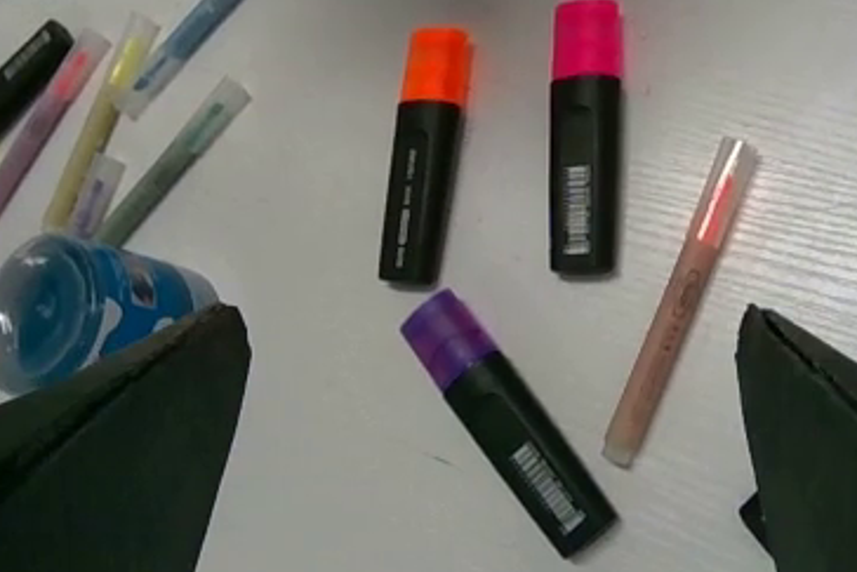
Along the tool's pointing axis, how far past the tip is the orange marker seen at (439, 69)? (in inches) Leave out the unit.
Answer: 8.0
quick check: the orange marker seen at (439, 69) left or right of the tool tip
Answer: left
